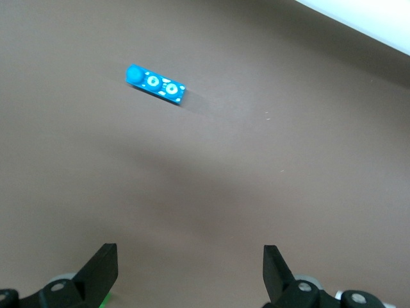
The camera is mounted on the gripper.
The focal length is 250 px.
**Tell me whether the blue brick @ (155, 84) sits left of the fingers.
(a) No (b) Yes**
b

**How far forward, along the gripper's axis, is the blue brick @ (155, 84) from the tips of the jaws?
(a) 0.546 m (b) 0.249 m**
b

